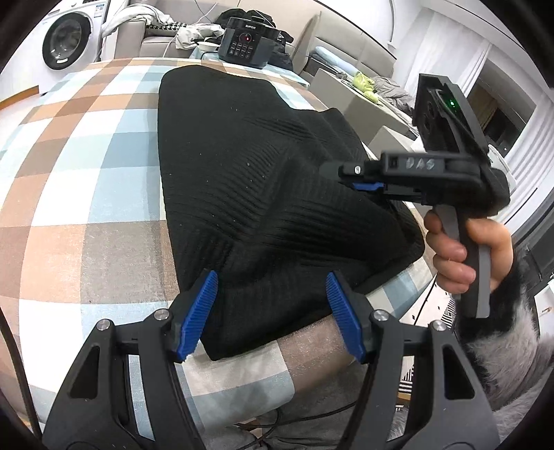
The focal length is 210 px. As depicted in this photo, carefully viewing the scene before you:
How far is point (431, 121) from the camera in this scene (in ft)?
0.489

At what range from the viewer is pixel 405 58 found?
8.295 ft

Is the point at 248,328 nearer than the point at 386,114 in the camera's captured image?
Yes

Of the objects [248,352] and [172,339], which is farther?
[248,352]

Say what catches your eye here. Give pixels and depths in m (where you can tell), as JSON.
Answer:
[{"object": "dark electric cooker", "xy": [248, 42], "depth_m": 0.764}, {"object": "washing machine", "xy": [69, 38]}, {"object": "black ribbed knit garment", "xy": [242, 156]}]

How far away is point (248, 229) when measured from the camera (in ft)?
0.502

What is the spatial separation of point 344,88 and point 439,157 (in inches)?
35.62

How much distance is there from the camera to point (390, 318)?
6.7 centimetres

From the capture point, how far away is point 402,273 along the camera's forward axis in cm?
23.2

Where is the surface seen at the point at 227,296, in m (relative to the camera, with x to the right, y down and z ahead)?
(-0.027, 0.048, 0.122)

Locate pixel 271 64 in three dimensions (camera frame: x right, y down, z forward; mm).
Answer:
(2, -1022, 1156)

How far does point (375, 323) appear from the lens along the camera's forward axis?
6.6 cm

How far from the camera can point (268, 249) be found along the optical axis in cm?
14.7

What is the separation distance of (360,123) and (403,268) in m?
0.840

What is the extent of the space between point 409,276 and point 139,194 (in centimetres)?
32.6

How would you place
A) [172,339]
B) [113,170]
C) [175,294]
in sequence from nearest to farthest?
[172,339] → [175,294] → [113,170]

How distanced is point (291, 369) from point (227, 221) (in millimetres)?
120

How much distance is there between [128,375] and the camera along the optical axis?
0.176 ft
